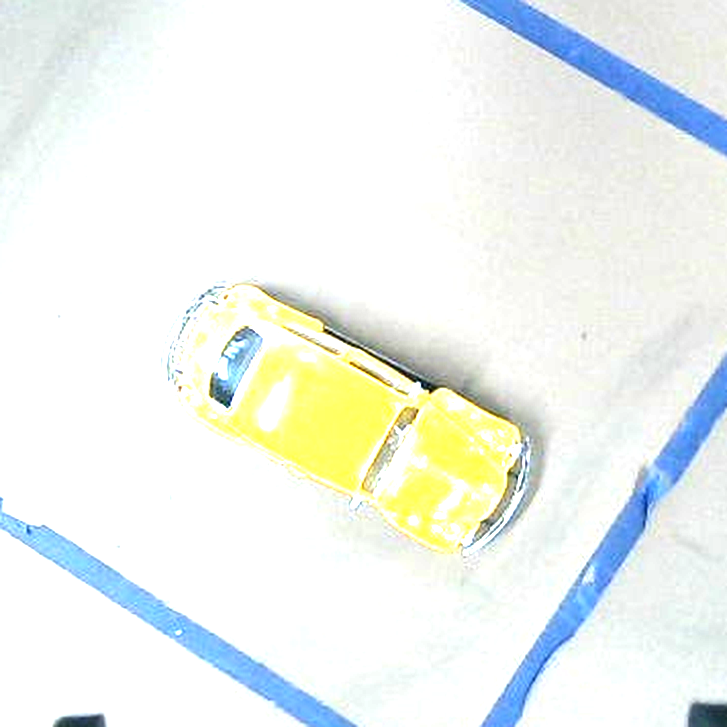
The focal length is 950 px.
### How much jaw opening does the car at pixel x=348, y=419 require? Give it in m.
Somewhere near 0.045 m.

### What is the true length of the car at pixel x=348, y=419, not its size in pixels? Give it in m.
Around 0.133 m, longest side.

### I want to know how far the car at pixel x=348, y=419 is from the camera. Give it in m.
0.289 m, roughly.

